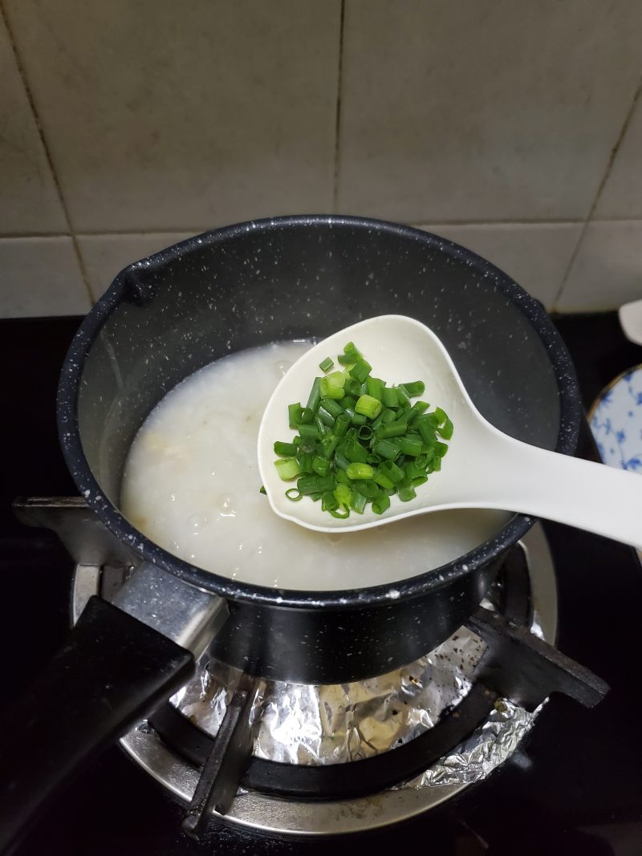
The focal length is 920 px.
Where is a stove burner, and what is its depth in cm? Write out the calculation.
Position in the image: (359, 777)
Edge pixels: (127, 735), (599, 700)
Size in pixels = √((599 − 127)² + (735 − 700)²) = 473 px
Actual size ≈ 17.6 cm
Depth = focal length × actual size / size in pixels = 920 × 17.6 / 473 = 34.2 cm
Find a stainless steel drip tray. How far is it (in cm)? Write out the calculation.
Position in the image: (349, 720)
Edge pixels: (127, 751), (534, 713)
Size in pixels = √((534 − 127)² + (751 − 713)²) = 409 px
Actual size ≈ 15.7 cm
Depth = focal length × actual size / size in pixels = 920 × 15.7 / 409 = 35.3 cm
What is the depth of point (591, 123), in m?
0.42
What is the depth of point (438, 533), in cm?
36.8
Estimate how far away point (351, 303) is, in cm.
41.4
